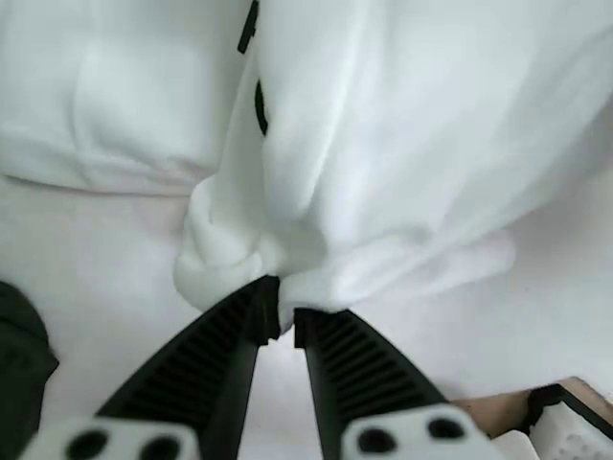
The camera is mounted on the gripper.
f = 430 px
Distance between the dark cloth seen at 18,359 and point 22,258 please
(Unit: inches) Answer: 1.7
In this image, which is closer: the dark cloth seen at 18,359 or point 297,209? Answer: point 297,209
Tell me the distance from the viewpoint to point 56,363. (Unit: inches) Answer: 7.8
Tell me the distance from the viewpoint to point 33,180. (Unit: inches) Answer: 6.4
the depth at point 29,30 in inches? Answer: 5.6
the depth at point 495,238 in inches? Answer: 6.9
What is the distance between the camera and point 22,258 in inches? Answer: 7.0
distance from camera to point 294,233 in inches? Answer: 5.4
